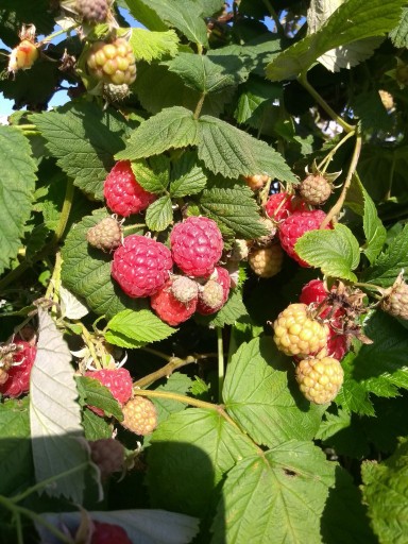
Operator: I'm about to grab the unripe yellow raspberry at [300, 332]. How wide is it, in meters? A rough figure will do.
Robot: Around 0.02 meters.
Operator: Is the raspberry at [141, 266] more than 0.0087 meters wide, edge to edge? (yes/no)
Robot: Yes.
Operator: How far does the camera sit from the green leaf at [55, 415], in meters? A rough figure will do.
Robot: Around 0.28 meters.
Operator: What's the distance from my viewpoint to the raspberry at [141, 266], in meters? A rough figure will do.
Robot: Around 0.30 meters.
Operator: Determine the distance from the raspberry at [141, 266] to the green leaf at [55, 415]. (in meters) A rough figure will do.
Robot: Around 0.06 meters.
